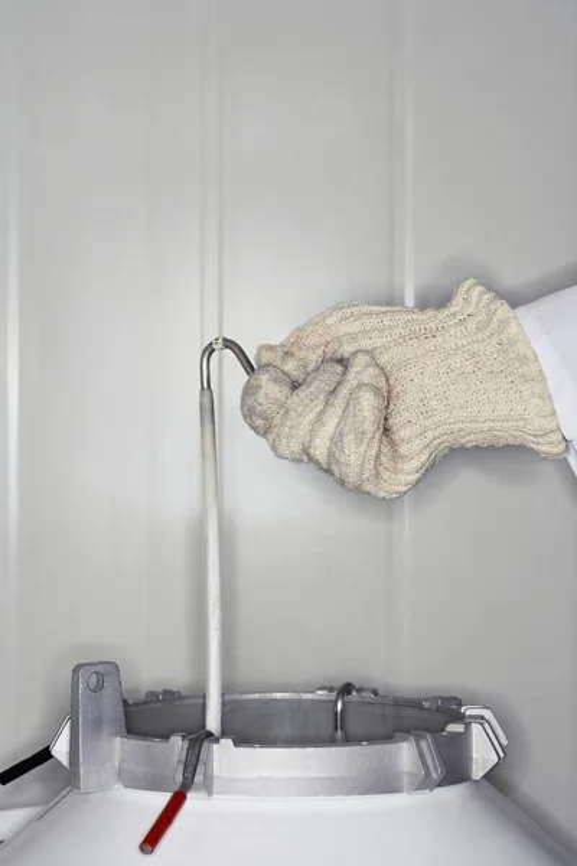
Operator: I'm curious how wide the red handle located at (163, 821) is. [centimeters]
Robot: Around 0.9 cm, I'd say.
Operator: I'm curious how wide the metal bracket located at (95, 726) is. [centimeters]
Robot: Around 3.4 cm, I'd say.
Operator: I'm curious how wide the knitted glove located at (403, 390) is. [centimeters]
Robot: Around 11.9 cm, I'd say.
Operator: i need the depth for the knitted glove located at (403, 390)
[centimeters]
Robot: Around 126.9 cm.
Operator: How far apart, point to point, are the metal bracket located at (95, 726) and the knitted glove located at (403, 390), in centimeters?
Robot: ~29.8 cm
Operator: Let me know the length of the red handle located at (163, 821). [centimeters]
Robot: Around 4.4 cm long.
